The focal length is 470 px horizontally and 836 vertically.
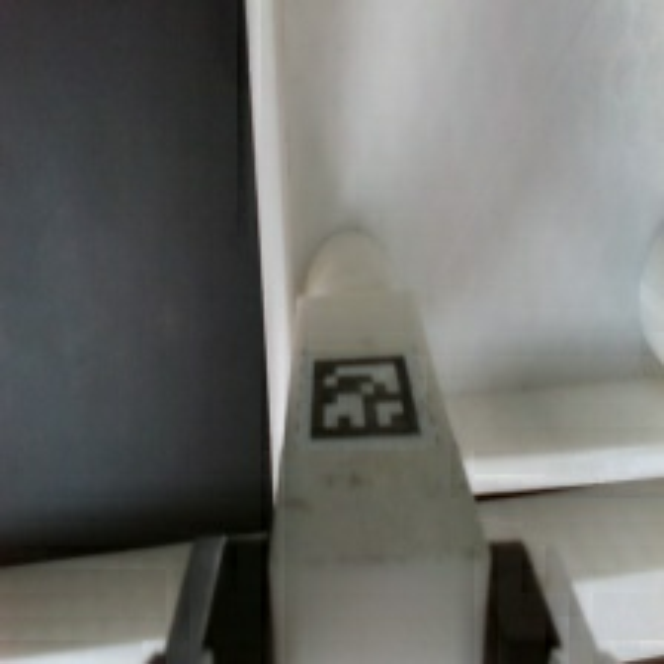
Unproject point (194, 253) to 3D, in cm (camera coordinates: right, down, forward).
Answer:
(-4.7, -1.4, 15.4)

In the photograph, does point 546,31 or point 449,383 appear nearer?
point 546,31

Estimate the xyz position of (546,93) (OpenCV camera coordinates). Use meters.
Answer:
(0.065, -0.041, 0.145)

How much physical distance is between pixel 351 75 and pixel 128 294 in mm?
84

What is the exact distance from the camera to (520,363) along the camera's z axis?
16.3 cm

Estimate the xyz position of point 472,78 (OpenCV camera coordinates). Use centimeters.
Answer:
(4.2, -4.3, 14.4)

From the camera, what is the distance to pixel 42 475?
16.9cm

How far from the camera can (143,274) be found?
6.11 inches

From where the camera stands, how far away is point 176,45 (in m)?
0.141

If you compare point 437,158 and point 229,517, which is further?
point 229,517

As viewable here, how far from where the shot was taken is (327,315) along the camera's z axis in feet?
0.337

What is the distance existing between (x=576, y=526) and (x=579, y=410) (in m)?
0.028

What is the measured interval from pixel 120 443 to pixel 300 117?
0.092 metres

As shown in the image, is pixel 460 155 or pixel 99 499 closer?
pixel 460 155

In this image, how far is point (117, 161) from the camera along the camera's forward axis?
14.7 centimetres

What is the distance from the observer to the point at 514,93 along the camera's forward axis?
145 mm

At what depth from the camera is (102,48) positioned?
0.141m

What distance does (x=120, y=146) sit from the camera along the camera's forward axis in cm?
14.7

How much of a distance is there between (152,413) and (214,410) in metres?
0.022

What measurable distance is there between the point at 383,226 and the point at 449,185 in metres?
0.022
